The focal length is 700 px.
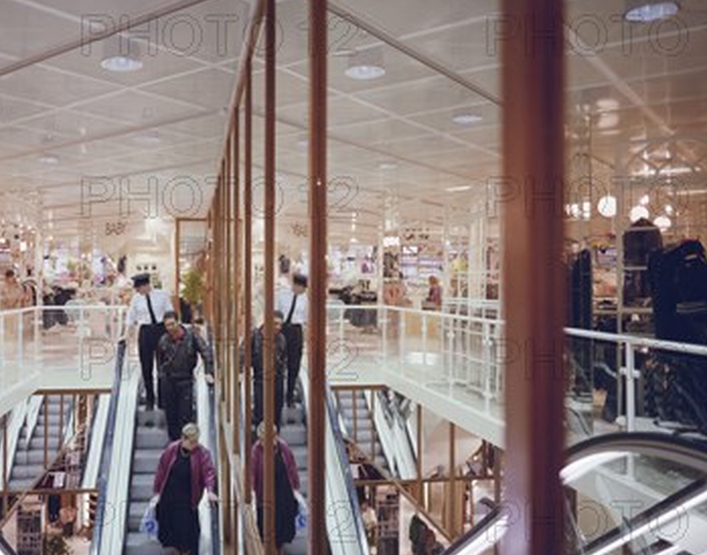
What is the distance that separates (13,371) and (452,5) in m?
6.78

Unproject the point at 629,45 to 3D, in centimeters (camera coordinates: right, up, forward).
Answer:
(126, 106, 350)

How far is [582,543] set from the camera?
5.67 ft

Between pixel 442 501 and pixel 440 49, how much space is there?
10.7 feet

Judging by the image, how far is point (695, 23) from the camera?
287cm

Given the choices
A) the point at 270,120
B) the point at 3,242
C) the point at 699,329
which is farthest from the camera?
the point at 3,242

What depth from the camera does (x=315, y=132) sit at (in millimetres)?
1596

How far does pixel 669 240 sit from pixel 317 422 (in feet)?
3.23

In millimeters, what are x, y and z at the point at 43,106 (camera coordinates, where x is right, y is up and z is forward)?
(-2355, 1295, 5215)

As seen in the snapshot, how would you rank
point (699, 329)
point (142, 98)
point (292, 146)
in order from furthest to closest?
point (292, 146) → point (142, 98) → point (699, 329)

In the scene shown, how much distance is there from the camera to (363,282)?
1843cm

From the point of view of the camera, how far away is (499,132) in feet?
1.71

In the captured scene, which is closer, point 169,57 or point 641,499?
point 641,499

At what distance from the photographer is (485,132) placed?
18.5ft

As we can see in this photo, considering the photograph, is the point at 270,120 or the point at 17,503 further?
the point at 17,503

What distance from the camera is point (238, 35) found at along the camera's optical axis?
3.98 metres

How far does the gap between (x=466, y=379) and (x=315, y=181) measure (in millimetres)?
2433

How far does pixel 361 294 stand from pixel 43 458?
8773 mm

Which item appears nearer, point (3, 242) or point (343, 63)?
point (343, 63)

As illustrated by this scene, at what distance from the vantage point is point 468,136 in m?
6.33

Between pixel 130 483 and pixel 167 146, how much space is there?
335 centimetres

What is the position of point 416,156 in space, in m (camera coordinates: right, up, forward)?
(0.62, 1.23, 7.50)

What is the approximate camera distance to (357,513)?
16.0 feet
